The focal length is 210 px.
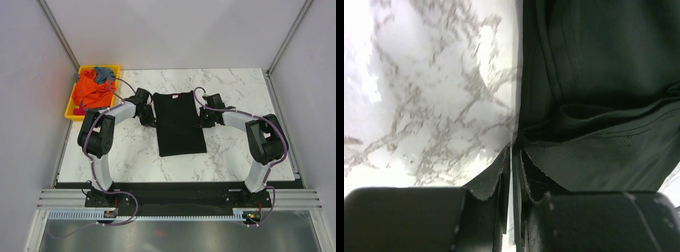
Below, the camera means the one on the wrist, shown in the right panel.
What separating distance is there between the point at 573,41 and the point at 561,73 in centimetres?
1.9

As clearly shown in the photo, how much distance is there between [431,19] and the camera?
89 millimetres

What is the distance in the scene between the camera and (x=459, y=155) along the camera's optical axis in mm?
138

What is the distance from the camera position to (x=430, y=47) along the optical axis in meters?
0.095

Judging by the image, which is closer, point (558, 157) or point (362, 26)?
point (362, 26)

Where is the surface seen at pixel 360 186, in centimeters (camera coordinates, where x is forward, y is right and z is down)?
(12.2, -9.3, 3.6)

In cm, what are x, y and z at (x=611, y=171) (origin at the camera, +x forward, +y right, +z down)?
(20.9, 9.8, 4.5)

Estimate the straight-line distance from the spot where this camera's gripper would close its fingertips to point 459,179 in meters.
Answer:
0.044

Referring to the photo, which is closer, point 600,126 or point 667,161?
point 600,126

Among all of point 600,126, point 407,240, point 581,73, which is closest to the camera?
point 407,240

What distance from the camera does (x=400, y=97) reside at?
0.102 meters

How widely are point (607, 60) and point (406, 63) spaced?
0.121 meters

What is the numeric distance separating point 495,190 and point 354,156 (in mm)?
87

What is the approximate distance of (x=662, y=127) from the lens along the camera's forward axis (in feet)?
0.675

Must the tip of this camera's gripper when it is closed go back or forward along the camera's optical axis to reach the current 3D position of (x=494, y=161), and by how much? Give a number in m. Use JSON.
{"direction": "back", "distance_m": 0.035}

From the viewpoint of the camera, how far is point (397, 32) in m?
0.087

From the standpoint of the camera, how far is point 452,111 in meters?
0.117

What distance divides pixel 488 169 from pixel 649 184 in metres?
0.266

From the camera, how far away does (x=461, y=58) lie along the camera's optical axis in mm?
103

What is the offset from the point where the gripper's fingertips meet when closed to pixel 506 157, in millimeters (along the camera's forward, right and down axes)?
(-17, -4, 1)

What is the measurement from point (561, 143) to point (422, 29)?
117mm

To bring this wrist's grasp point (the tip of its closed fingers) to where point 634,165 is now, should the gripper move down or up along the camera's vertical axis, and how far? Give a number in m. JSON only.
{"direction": "down", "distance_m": 0.022}

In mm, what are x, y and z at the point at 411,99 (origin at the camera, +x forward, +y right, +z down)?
(105, -53, -14)

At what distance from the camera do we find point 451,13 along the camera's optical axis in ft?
0.296

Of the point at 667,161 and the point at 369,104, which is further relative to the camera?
the point at 667,161

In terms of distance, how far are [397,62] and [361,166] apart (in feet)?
0.213

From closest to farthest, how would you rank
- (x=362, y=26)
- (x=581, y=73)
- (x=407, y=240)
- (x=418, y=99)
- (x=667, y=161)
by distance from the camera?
(x=407, y=240) → (x=362, y=26) → (x=418, y=99) → (x=581, y=73) → (x=667, y=161)
